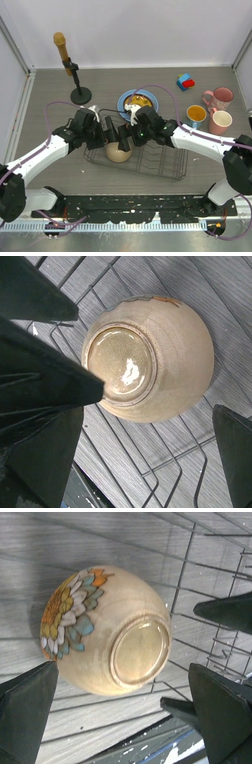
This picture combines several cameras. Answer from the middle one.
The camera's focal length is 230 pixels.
distance from fingertips to the bowl at column 150, row 358: 3 cm
